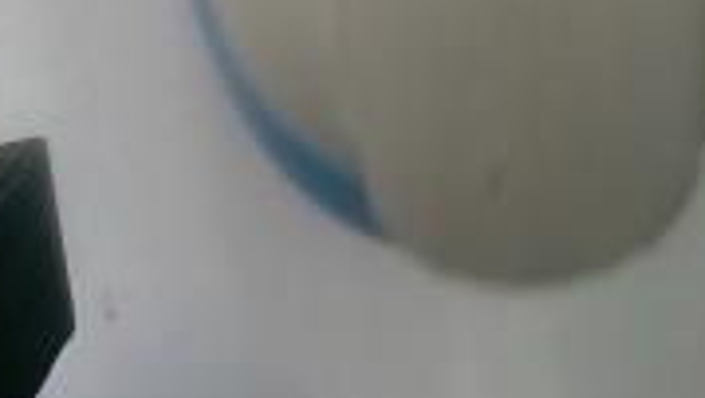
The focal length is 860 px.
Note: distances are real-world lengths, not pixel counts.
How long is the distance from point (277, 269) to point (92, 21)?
103mm

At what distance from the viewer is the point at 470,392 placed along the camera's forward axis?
0.314 metres

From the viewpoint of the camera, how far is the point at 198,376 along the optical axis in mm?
322

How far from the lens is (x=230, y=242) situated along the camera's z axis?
301mm

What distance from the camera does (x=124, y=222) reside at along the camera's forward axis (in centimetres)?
30.2

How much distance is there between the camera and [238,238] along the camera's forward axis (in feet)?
0.985

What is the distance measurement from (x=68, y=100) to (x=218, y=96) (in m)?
0.050

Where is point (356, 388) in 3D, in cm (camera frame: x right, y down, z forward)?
(0.2, 6.9, 31.8)

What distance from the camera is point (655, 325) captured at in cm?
29.8

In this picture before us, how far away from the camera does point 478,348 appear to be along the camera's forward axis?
12.11 inches

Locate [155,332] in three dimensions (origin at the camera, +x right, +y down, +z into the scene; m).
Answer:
(-0.071, 0.048, 0.317)

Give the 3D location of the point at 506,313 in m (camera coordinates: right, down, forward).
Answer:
(0.054, 0.040, 0.301)

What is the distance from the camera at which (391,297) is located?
30.3cm

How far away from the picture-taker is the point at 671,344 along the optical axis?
300 millimetres

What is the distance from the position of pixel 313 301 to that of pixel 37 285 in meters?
0.218
